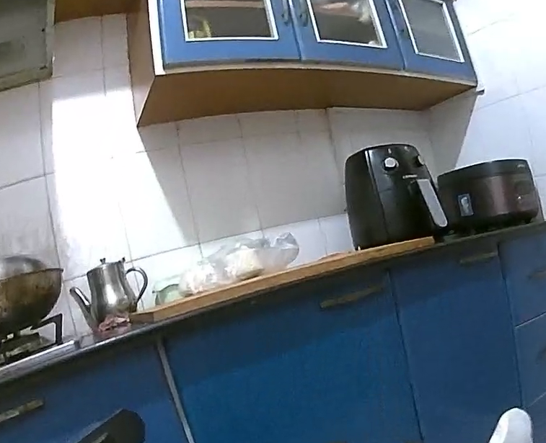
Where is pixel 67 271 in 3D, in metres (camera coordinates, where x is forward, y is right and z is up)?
(1.082, -0.547, -0.096)

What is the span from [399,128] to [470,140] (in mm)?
272

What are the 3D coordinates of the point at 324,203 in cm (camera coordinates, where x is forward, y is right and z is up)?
(143.7, 16.3, 5.9)

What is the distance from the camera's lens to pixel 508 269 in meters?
1.041

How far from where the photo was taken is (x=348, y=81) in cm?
127.5

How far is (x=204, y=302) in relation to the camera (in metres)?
0.689

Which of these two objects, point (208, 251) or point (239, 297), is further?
point (208, 251)

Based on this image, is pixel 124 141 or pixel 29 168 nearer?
pixel 29 168

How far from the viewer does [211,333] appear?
27.51 inches

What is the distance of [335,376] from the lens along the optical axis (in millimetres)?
774

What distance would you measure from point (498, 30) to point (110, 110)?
1270mm

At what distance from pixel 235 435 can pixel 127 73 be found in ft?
3.508

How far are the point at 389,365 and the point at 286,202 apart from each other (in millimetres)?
681

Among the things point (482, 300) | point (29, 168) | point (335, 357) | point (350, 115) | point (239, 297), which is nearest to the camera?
point (239, 297)

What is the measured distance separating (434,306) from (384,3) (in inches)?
39.25

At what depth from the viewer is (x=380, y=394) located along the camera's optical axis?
807mm

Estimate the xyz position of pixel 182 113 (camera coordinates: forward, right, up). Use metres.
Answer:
(1.246, -0.268, 0.320)

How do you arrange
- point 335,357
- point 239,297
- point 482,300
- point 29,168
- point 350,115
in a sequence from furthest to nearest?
point 350,115, point 29,168, point 482,300, point 335,357, point 239,297

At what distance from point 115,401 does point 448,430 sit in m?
0.726

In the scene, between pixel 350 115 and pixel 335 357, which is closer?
pixel 335 357

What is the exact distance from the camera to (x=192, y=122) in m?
1.305

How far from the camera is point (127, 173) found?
3.945 feet

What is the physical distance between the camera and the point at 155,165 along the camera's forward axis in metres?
1.237
